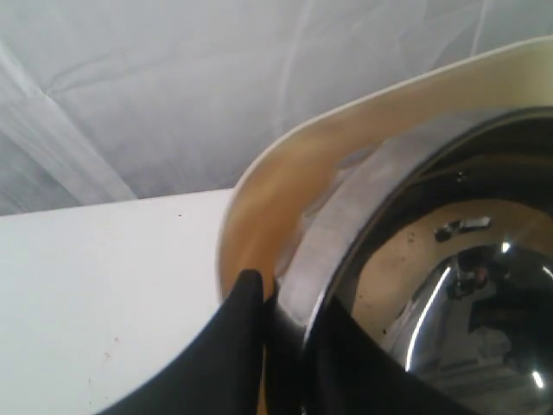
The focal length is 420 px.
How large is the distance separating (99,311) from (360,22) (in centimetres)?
26.6

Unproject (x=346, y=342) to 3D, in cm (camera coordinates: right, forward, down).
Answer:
(1.3, 8.0, 2.9)

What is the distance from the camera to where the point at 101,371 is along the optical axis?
10.62 inches

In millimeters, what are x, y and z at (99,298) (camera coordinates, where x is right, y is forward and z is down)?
(-122, 298, 77)

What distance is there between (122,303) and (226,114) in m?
0.168

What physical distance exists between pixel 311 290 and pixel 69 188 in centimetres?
40.7

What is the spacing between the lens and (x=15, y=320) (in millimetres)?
296

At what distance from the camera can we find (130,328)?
0.282 m

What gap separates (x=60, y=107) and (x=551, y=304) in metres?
0.347

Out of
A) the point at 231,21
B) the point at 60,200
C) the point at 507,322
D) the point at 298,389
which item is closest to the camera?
the point at 298,389

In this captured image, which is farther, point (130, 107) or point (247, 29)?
point (130, 107)

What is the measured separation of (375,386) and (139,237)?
281 millimetres

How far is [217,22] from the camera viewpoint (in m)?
0.288

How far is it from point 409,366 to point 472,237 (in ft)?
0.152

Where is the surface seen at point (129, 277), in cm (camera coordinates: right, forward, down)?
(-10.4, 30.4, 6.3)

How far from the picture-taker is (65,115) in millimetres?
350

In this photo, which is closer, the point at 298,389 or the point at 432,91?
the point at 298,389

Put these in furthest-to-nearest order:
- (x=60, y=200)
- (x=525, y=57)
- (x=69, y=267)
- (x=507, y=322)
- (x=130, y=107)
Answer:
(x=60, y=200), (x=130, y=107), (x=69, y=267), (x=525, y=57), (x=507, y=322)

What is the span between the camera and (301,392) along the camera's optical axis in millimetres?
85

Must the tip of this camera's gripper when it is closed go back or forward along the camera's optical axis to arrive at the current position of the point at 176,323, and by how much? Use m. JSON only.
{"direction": "forward", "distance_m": 0.161}

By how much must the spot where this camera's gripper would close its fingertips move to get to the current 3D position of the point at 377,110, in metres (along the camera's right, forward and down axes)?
(0.039, 0.051, -0.063)

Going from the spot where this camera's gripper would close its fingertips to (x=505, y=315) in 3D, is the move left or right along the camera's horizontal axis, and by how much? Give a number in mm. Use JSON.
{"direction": "right", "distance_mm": 69}

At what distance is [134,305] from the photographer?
0.956ft

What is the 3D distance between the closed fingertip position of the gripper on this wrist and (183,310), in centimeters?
18.3

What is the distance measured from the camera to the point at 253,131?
1.237ft

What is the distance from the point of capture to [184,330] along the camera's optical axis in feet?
0.909

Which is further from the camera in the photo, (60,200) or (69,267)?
(60,200)
